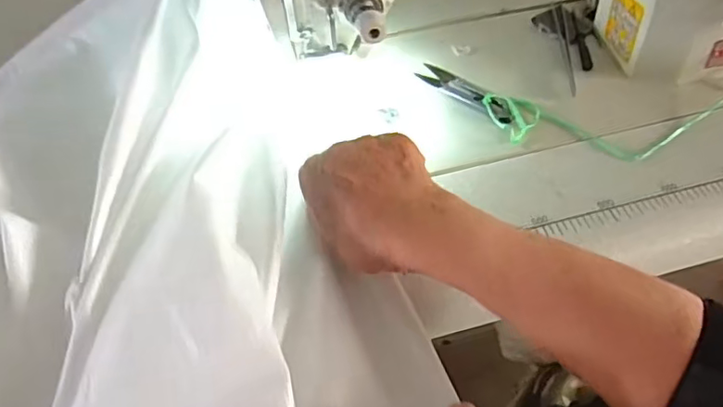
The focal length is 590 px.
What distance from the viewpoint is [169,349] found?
294 mm

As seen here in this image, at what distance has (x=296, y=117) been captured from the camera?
0.444 m

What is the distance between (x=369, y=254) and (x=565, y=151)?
0.614 feet

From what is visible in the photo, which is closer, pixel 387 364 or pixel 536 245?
pixel 536 245

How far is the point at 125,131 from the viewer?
37.5 cm

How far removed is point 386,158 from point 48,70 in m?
0.278

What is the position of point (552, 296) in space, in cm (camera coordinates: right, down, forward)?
(9.4, 4.6, 27.9)

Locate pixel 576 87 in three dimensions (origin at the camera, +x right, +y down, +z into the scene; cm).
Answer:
(17.3, -9.3, 45.4)

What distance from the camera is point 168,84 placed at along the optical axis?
406mm

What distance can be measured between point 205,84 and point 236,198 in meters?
0.116

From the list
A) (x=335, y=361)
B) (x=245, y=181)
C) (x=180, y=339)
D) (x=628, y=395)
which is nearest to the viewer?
(x=628, y=395)

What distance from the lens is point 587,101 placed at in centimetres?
44.6

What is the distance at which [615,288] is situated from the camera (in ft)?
0.898

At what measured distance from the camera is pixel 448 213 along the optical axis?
0.313 m

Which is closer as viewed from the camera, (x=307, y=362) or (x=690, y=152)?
(x=307, y=362)

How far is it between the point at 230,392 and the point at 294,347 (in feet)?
0.197

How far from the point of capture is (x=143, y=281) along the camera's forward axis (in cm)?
32.0

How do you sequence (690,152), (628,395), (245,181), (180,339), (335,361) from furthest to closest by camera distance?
(690,152) > (245,181) > (335,361) > (180,339) > (628,395)

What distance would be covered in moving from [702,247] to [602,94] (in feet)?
0.472

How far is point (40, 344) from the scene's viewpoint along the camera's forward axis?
13.48 inches

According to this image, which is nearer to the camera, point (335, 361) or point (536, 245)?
point (536, 245)

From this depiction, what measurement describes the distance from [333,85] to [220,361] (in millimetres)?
257

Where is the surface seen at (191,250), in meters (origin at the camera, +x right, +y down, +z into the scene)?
(-0.087, 0.025, 0.317)
